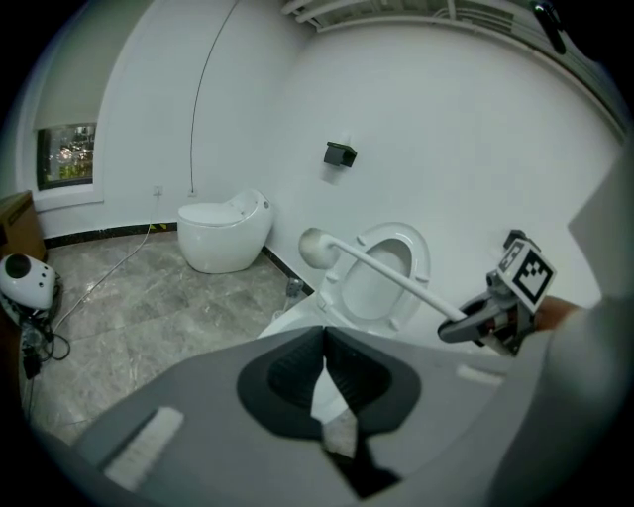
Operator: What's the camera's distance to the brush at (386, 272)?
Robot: 25.9 centimeters
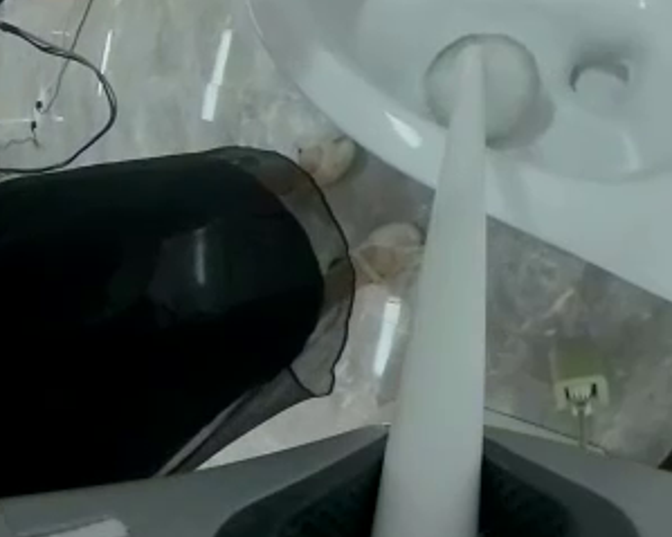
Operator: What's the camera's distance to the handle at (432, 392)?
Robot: 8.6 centimeters
